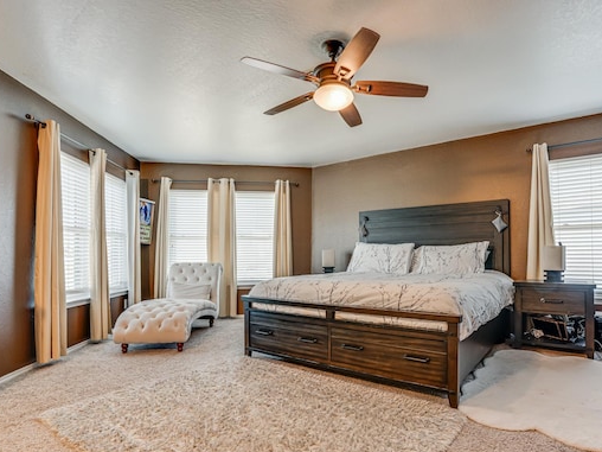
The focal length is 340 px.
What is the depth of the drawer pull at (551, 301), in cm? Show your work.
Edges: (539, 300), (563, 302)
Actual size ≈ 24.0 cm
Size in the image = √((563 − 539)² + (302 − 300)²) = 24 px
Depth = focal length × actual size ÷ size in the image = 340 × 24.0 ÷ 24 = 340.0 cm
